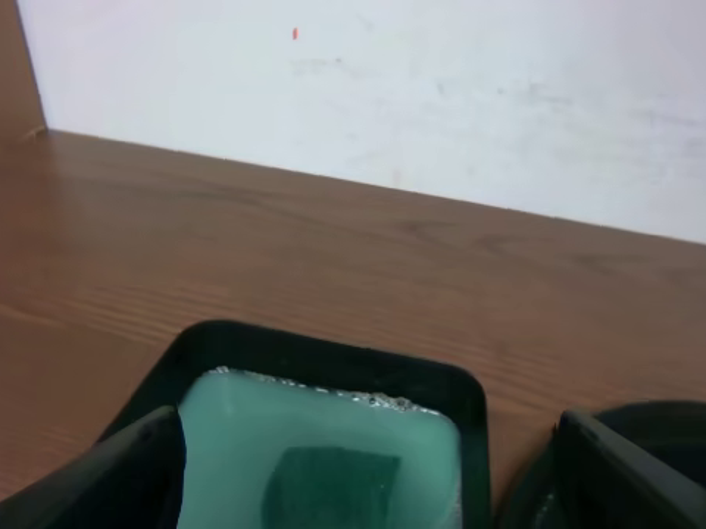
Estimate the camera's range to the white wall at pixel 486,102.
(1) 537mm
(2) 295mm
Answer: (1)
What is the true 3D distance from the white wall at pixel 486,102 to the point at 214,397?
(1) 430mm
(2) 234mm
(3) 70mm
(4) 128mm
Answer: (1)
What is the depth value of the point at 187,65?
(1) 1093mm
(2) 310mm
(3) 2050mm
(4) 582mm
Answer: (4)
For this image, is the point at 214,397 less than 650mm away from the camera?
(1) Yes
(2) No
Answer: (1)
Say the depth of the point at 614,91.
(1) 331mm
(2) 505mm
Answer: (2)
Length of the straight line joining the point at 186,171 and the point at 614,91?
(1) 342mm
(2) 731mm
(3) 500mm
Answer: (3)
